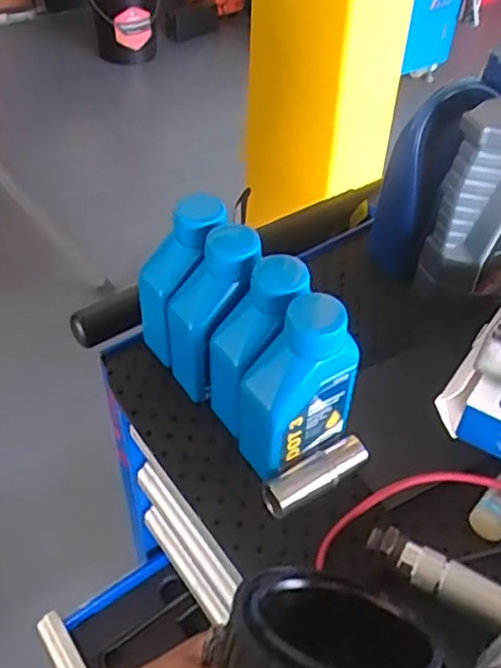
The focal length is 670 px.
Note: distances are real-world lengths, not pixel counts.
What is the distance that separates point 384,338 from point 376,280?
0.077 metres

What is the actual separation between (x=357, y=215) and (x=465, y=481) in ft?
1.377

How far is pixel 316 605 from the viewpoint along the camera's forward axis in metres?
0.337

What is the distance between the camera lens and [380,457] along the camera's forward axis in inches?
20.06

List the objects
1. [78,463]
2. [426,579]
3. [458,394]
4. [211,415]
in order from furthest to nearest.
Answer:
[78,463] > [211,415] > [458,394] > [426,579]

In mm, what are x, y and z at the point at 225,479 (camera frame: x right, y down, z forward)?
(-18, 107, 515)

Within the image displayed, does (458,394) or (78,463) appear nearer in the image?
(458,394)

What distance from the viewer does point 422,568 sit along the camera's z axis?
43.3 cm

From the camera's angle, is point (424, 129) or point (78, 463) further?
point (78, 463)

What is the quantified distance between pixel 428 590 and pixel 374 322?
26.5 centimetres

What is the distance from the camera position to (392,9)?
0.981 meters

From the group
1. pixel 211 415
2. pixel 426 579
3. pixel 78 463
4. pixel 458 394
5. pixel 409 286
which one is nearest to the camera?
pixel 426 579

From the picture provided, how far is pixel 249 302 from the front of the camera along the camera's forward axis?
472 millimetres

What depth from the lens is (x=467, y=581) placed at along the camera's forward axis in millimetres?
429

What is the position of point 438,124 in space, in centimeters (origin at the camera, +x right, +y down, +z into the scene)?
(17.0, -19.0, 57.8)

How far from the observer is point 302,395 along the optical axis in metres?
0.447

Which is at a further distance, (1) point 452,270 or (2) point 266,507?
(1) point 452,270

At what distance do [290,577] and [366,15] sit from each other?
0.878m

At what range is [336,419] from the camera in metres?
0.495

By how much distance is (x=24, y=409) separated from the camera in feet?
5.565

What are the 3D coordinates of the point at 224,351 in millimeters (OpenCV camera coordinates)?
(-18, 11, 478)

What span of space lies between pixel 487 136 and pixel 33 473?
139.2 centimetres

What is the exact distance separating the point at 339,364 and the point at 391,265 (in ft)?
0.800
